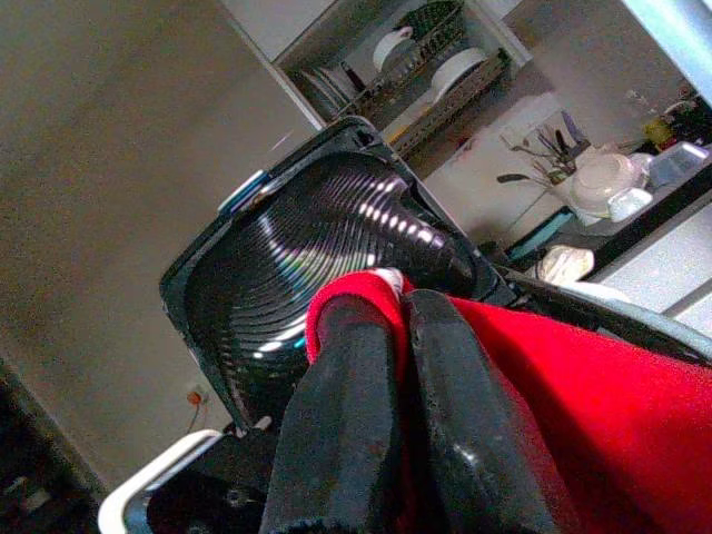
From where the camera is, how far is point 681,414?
0.077m

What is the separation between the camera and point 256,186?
2.538 feet

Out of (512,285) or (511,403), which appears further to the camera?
(512,285)

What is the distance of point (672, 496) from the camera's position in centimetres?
7.4

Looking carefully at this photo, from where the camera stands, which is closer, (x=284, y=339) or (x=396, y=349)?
(x=396, y=349)

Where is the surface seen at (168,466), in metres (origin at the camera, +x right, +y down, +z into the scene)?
(-0.064, 0.070, 0.153)

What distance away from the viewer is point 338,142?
29.90 inches

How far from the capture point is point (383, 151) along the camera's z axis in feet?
2.430

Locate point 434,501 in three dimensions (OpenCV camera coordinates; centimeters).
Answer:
(1.1, 3.2, 6.0)

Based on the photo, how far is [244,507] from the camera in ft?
0.496

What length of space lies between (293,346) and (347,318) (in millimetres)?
680

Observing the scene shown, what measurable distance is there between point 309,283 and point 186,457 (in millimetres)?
582

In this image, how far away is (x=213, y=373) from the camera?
800 millimetres

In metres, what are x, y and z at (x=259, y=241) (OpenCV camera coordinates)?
(-0.163, -0.034, 0.769)

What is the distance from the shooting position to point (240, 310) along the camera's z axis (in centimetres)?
77.4

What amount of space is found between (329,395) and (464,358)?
0.021 metres

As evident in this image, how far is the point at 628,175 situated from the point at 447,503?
53.87 inches

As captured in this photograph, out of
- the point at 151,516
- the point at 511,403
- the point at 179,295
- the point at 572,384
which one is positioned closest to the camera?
the point at 511,403

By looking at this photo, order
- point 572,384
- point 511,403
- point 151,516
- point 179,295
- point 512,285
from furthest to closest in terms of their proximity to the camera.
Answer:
1. point 179,295
2. point 512,285
3. point 151,516
4. point 572,384
5. point 511,403

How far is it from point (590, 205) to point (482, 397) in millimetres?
1408

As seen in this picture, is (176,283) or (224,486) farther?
(176,283)

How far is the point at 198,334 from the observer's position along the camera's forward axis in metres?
0.806

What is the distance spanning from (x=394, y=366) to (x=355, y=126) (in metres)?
0.735
